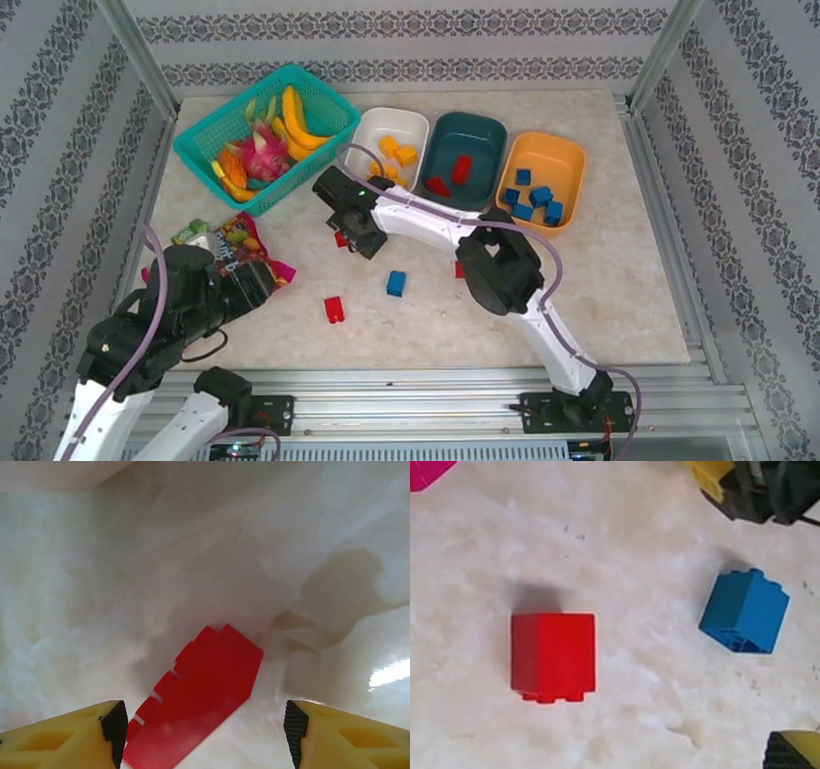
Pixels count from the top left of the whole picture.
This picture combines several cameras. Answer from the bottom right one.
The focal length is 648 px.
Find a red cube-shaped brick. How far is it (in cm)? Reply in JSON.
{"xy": [553, 655], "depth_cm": 30.8}
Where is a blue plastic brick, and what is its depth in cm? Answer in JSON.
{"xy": [745, 611], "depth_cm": 36.8}
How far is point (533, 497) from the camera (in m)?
0.35
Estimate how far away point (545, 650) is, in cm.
30.7
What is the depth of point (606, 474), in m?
0.37
